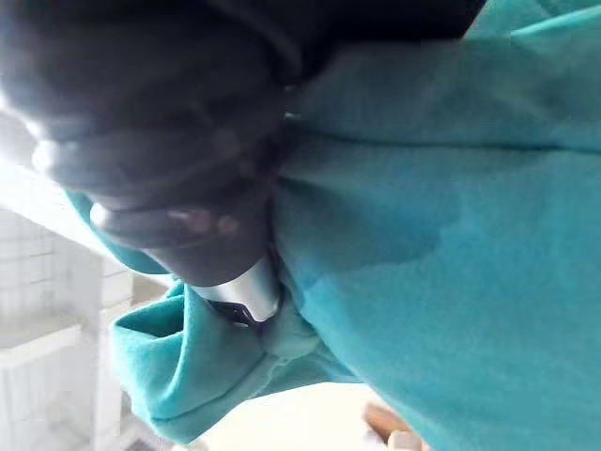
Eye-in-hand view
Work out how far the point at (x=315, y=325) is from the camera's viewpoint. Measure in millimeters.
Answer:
around 83 millimeters
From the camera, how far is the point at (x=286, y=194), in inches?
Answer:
around 2.9 inches
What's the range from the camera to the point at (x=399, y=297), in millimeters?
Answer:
around 71 millimeters
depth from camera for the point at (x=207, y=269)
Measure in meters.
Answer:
around 0.070 meters
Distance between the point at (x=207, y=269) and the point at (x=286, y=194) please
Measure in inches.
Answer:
around 1.1 inches
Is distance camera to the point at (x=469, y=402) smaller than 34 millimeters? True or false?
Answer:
false
